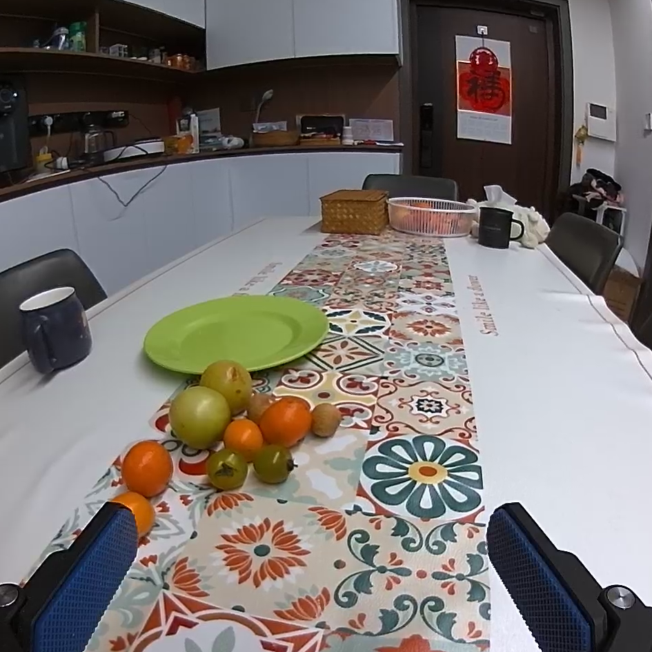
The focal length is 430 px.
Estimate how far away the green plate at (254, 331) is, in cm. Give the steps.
Real size ~ 22.1 cm
Edges: (145, 338), (327, 329)
Size in pixels = sqrt((327 - 145)**2 + (338 - 329)**2) = 182 px
Distance from the camera = focal length * real size / size in pixels = 430 * 22.1 / 182 = 52.2 cm
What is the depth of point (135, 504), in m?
0.252
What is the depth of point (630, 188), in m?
1.592
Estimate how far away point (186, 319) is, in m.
0.545
